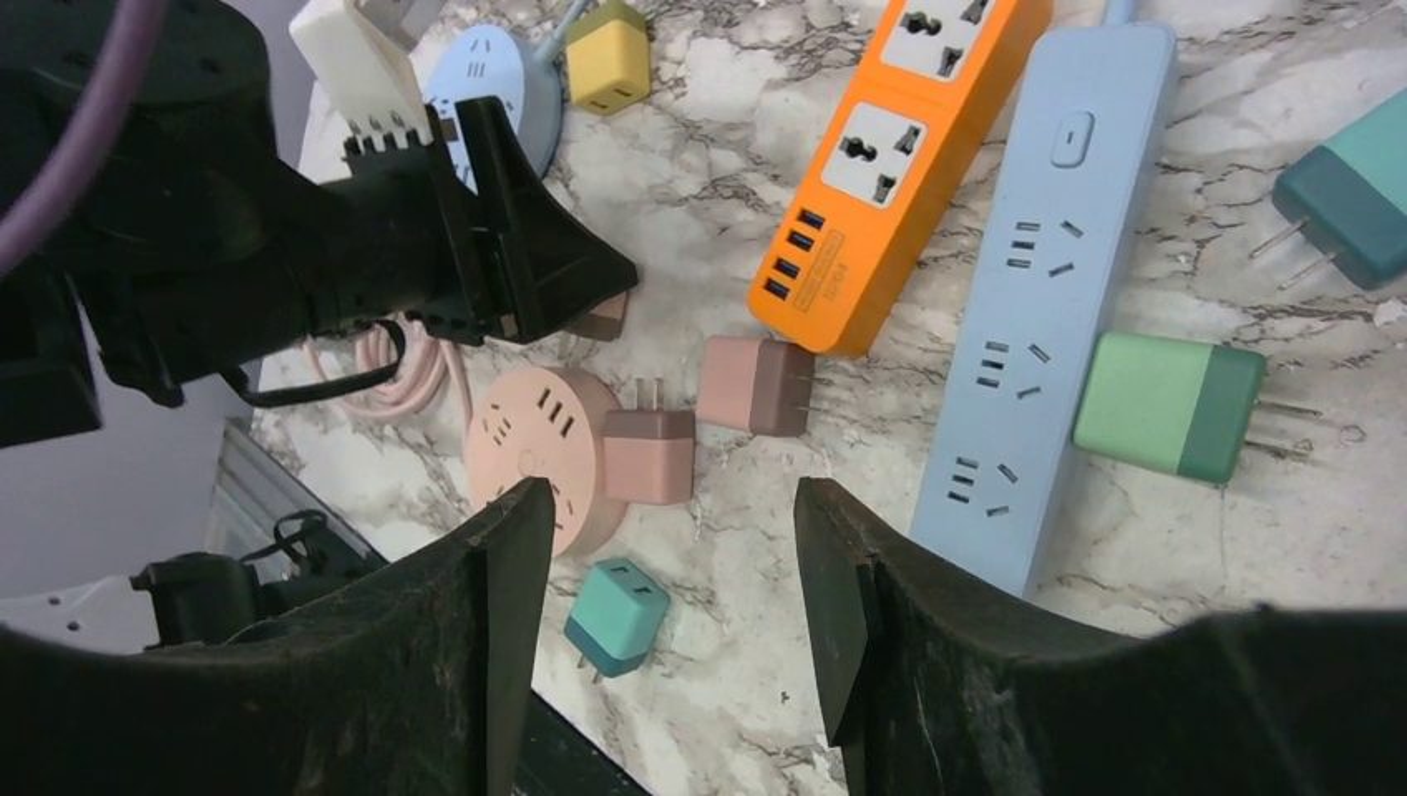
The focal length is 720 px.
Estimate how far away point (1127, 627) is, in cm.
24.8
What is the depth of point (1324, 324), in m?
0.219
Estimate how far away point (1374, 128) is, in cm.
19.5
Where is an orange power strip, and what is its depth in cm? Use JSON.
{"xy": [939, 67], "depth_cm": 26.2}
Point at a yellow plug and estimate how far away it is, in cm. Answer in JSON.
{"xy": [608, 42], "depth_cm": 37.0}
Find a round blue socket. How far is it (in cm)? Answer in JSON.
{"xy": [485, 67], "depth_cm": 42.6}
